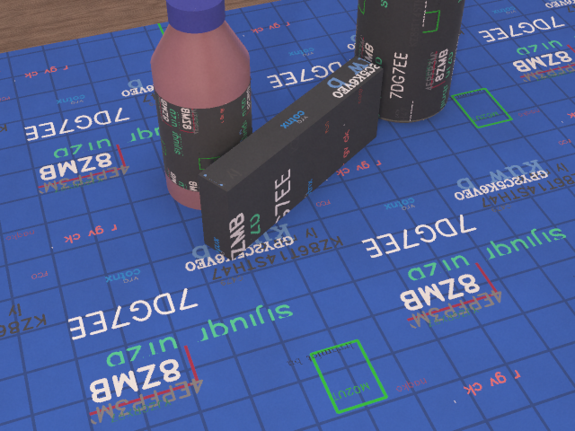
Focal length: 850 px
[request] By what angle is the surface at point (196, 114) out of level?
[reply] roughly 90°
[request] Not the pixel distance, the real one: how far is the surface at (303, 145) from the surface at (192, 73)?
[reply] roughly 78 mm
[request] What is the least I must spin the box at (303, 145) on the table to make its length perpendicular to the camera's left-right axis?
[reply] roughly 39°
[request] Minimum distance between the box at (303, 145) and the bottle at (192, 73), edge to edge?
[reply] roughly 8 mm
